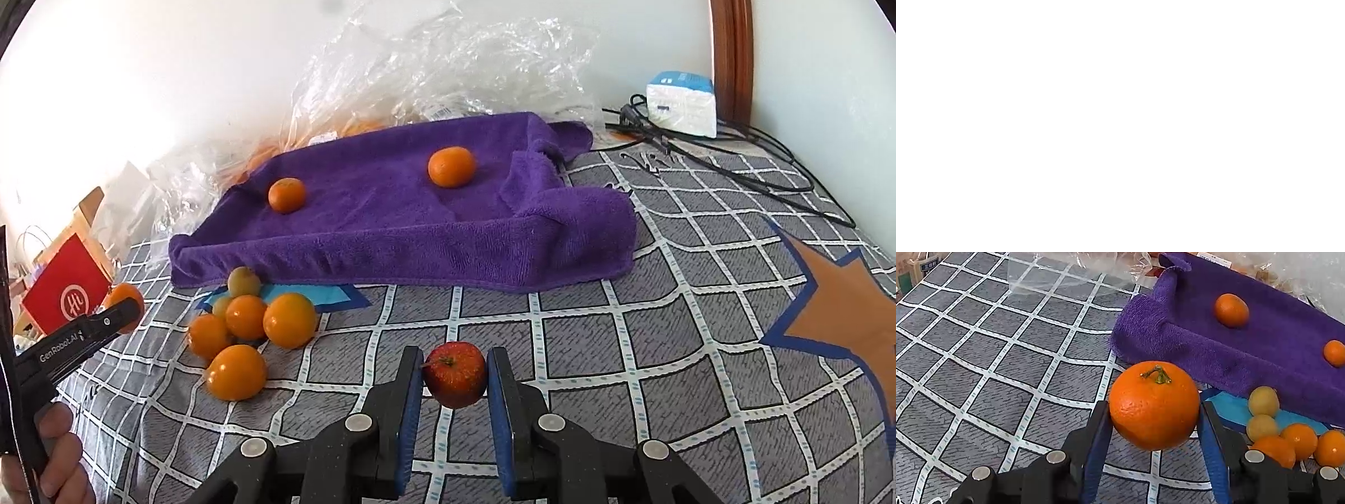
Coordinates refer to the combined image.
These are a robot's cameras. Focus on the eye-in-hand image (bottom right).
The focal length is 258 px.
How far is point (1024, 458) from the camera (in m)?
0.124
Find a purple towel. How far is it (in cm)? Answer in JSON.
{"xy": [1263, 345], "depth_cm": 27.9}
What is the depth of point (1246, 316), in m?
0.280
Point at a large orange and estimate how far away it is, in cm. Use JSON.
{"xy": [1155, 406], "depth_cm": 10.0}
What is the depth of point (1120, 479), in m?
0.130
